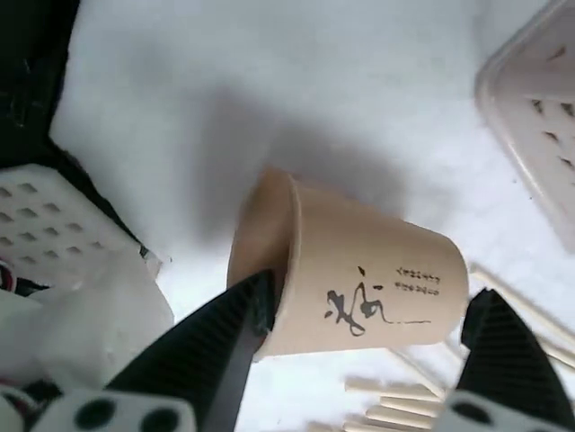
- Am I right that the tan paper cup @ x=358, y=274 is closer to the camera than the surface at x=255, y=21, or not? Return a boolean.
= true
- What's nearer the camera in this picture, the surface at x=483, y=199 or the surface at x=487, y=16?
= surface at x=487, y=16
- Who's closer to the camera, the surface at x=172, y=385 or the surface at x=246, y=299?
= surface at x=172, y=385
